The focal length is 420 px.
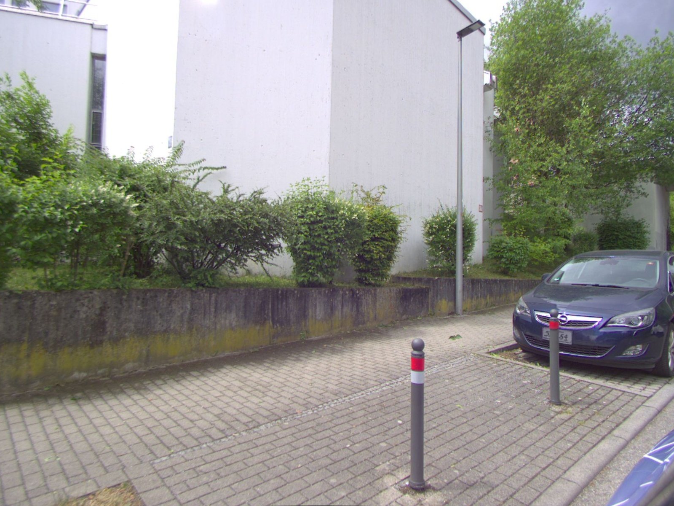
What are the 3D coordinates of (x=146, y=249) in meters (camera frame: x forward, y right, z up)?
(6.39, -2.95, 0.05)

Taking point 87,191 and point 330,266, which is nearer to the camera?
point 87,191

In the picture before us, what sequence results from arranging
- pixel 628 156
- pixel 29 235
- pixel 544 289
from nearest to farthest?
1. pixel 29 235
2. pixel 544 289
3. pixel 628 156

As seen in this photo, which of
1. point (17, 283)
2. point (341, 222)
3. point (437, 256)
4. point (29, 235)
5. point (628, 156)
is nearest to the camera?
point (29, 235)

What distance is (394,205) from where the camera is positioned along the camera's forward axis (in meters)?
8.11

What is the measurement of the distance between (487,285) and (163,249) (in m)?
7.59

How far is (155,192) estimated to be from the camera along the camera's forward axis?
5.77 metres

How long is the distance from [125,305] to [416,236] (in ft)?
24.5

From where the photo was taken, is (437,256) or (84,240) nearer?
(84,240)

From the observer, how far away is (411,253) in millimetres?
10504

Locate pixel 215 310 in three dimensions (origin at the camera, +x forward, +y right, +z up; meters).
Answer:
(5.49, -1.62, -0.73)

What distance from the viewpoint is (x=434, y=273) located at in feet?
33.5

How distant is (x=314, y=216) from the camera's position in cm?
653

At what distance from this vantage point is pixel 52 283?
14.1 ft

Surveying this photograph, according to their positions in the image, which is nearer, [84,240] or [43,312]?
[43,312]

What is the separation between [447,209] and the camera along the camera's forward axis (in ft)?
31.7

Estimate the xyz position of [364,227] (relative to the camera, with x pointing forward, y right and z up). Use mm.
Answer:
(7699, 496, 445)

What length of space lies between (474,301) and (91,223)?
8.00m

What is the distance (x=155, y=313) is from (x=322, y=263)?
2716 millimetres

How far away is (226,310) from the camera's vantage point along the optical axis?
5.62 meters

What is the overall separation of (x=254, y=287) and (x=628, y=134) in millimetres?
14717

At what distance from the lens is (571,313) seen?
5109mm

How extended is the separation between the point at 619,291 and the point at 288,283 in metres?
4.56
